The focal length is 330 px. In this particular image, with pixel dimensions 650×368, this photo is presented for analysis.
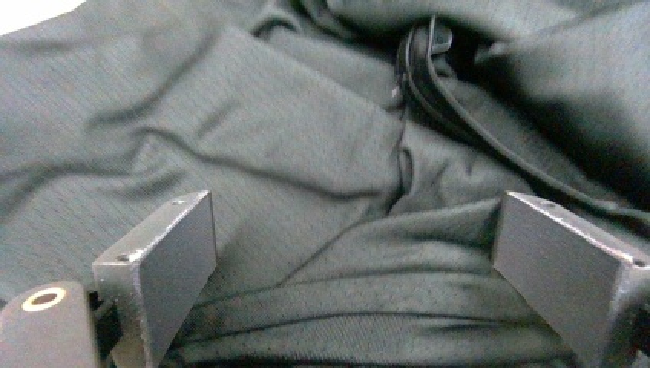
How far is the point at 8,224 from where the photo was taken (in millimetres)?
98

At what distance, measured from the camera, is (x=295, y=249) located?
97 millimetres

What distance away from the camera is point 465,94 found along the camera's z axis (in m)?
0.13

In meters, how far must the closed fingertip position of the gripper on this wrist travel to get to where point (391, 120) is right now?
0.03

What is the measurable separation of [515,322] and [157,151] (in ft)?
0.39

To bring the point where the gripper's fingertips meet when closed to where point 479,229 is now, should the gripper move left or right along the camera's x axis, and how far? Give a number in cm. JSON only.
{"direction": "right", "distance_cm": 3.4}

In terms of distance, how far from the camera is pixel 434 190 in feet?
0.34

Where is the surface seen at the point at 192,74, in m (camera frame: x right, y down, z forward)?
(-0.055, -0.045, 0.136)

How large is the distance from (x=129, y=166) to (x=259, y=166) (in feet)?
0.14

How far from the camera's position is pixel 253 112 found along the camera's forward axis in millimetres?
118

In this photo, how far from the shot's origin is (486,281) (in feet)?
0.30

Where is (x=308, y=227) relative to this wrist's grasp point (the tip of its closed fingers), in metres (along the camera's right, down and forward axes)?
(-0.014, 0.006, -0.014)

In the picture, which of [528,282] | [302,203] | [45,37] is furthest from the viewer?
[45,37]

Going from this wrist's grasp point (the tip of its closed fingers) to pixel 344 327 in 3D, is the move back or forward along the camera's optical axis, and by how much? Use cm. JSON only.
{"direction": "back", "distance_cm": 2.8}

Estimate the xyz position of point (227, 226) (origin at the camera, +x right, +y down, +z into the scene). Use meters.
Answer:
(-0.029, 0.013, 0.100)

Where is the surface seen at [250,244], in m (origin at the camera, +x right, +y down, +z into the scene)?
(-0.022, 0.018, 0.097)

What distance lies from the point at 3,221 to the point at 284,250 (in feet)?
0.28

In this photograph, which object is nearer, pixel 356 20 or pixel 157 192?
pixel 157 192

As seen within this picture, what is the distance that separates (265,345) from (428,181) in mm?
66

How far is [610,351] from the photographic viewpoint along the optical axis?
60mm

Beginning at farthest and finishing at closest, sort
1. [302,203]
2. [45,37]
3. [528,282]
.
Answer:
[45,37] → [302,203] → [528,282]

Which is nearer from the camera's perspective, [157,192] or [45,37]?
[157,192]

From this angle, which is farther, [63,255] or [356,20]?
[356,20]

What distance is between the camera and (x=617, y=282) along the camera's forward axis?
0.193 feet

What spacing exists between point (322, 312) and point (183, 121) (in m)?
0.08

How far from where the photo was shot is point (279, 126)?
115 mm

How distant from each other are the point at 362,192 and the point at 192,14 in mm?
121
